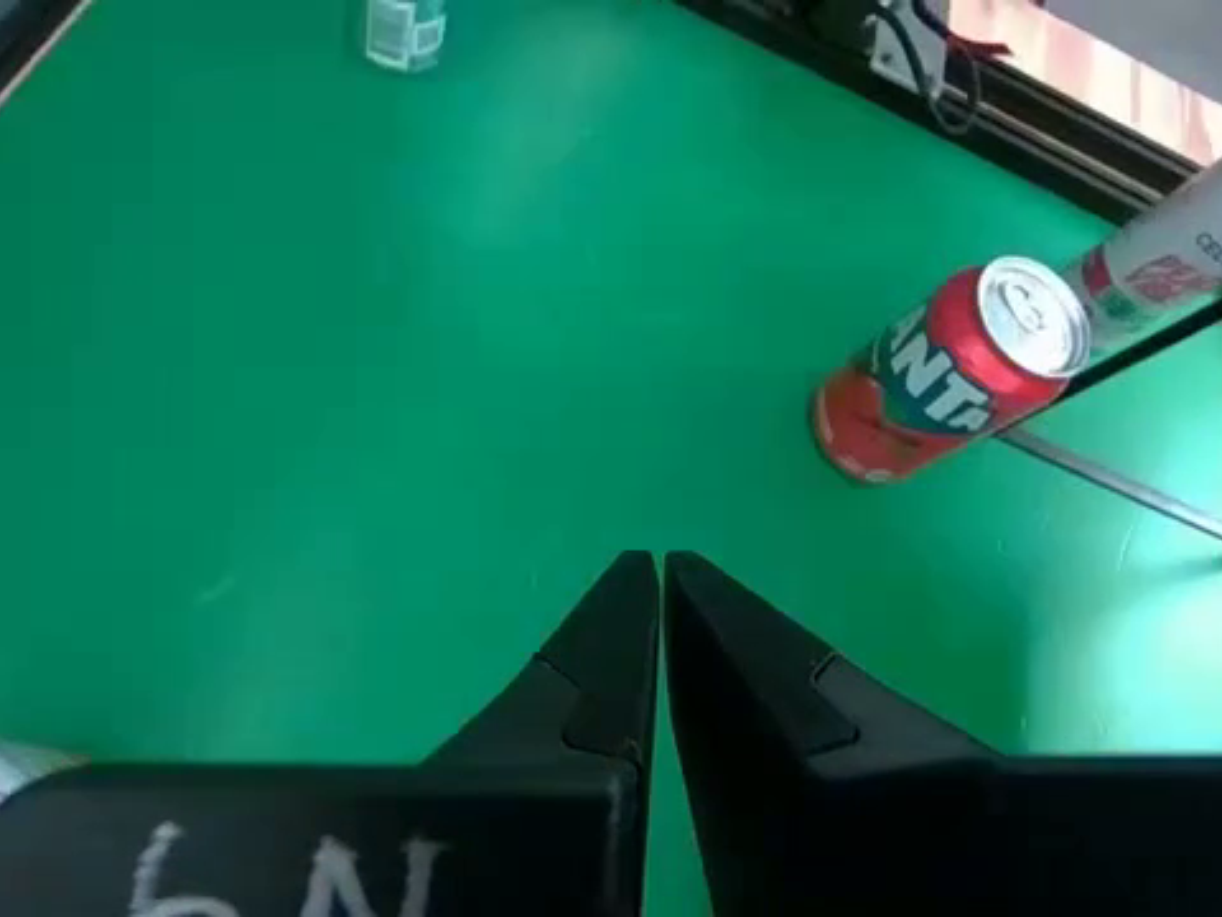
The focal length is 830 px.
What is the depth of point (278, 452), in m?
0.346
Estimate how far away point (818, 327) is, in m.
0.453
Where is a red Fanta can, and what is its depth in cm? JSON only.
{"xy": [983, 355], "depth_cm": 32.2}
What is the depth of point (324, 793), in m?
0.033
